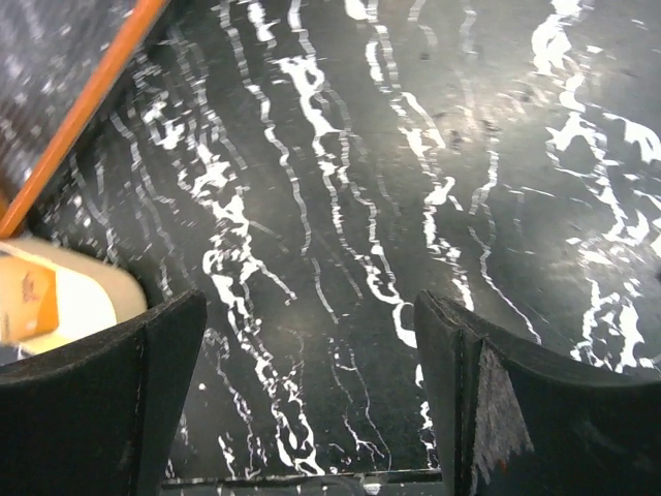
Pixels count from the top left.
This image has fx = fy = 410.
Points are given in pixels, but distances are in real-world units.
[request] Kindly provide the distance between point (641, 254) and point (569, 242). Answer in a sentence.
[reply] Going straight from point (641, 254) to point (569, 242) covers 38 mm.
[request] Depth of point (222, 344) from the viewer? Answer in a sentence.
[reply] Point (222, 344) lies at roughly 362 mm from the camera.
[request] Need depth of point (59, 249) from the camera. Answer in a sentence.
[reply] The camera sees point (59, 249) at a depth of 395 mm.
